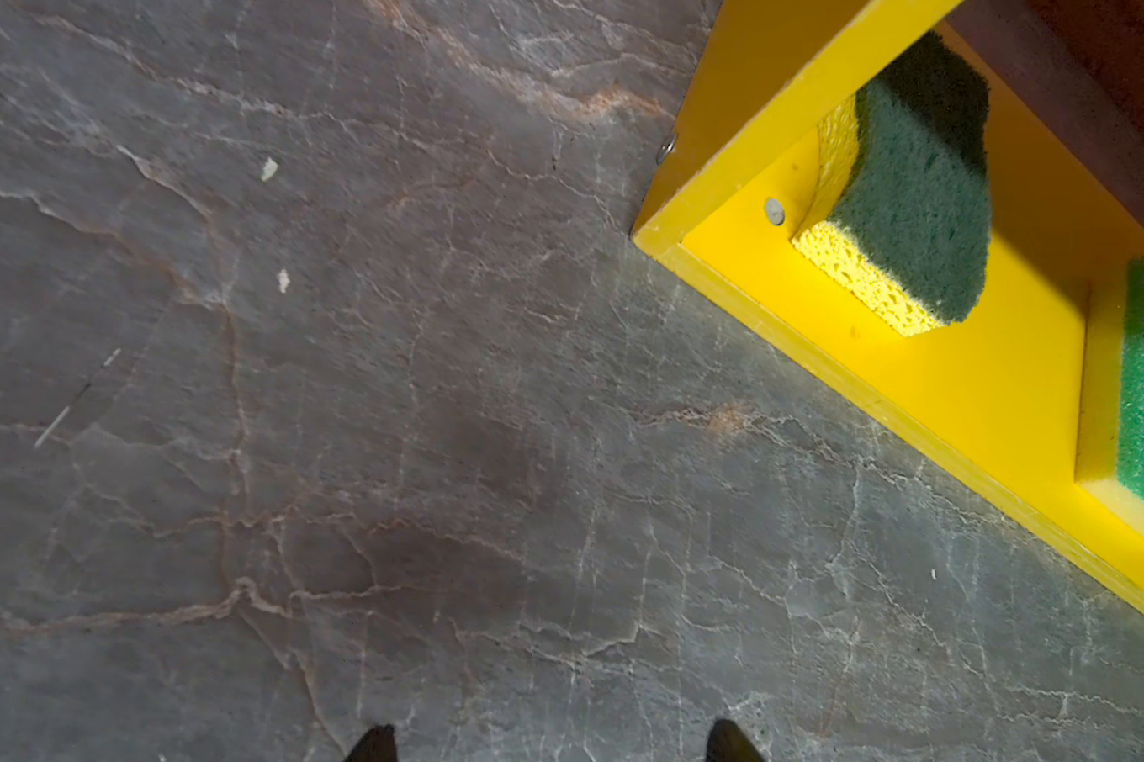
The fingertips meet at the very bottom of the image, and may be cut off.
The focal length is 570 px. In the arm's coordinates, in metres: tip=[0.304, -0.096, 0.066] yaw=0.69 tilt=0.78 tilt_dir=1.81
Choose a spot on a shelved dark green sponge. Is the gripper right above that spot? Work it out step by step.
Shelved dark green sponge: at (896, 222)
Going straight down, the gripper lands at: (454, 692)
Gap right in the picture ≈ 0.141 m
Gap up in the picture ≈ 0.138 m
Picture right, in the arm's axes = (cos(yaw), sin(yaw)) = (cos(0.69), sin(0.69)) = (0.771, 0.637)
Picture up, in the arm's axes = (-sin(yaw), cos(yaw)) = (-0.637, 0.771)
Move = gap right × picture right + gap up × picture up = 0.141 × (0.771, 0.637) + 0.138 × (-0.637, 0.771) = (0.021, 0.196) m
New position = tip + move = (0.304, -0.096) + (0.021, 0.196) = (0.325, 0.100) m
Distance to move = √(0.021² + 0.196²) = 0.197 m
Lined up (within 0.02 m)? 0.197 ≥ 0.02, so no
